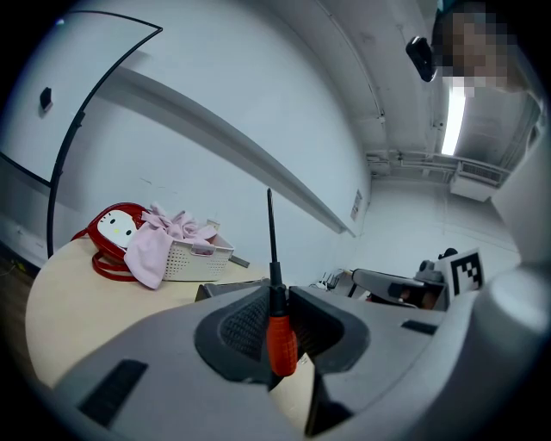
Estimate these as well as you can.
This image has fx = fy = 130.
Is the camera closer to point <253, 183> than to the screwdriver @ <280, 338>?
No
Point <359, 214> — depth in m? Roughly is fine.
2.4 meters
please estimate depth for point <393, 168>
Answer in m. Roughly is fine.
2.2 meters
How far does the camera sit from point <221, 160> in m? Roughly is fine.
0.8 meters
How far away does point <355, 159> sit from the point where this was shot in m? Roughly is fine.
1.8 meters
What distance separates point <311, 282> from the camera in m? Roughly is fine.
2.0 meters
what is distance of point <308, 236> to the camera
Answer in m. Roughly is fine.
1.6 meters
